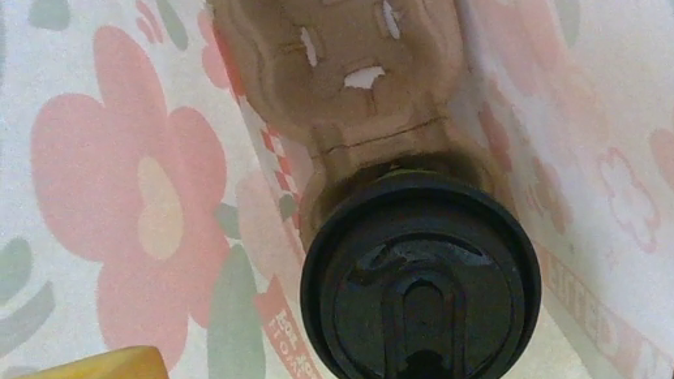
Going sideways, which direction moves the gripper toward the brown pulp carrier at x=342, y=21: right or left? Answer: left
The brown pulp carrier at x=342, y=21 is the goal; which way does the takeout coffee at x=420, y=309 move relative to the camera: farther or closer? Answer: farther
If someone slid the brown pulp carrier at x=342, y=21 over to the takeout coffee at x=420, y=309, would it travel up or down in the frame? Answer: down
